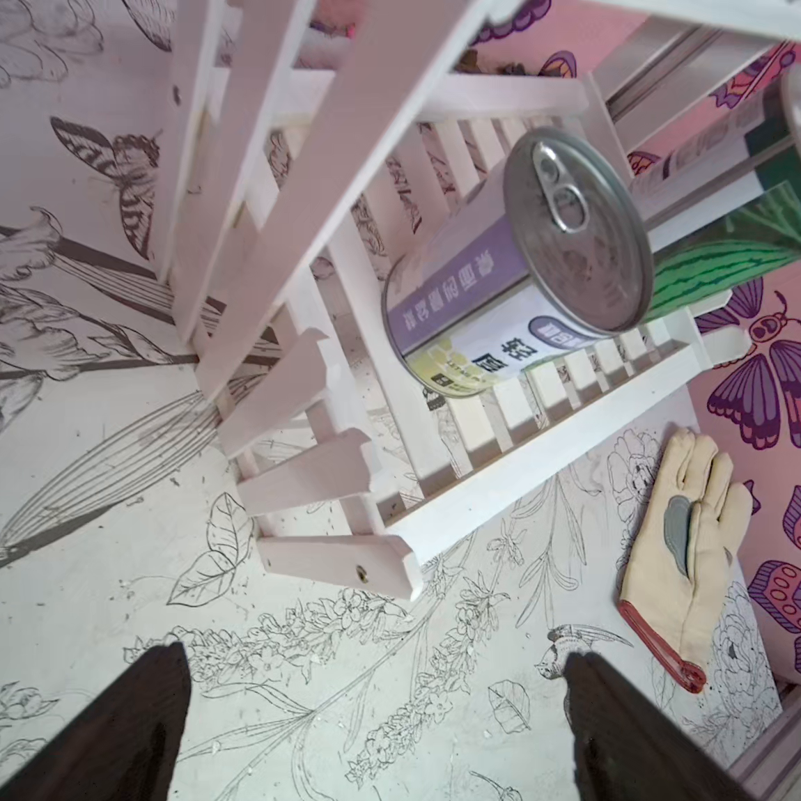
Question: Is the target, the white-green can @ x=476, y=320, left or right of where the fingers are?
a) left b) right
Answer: b

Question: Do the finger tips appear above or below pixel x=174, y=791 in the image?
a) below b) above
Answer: b

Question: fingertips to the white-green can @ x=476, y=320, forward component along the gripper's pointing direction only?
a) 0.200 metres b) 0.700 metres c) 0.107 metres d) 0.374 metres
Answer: c

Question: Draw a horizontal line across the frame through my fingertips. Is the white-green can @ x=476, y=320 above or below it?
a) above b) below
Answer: a

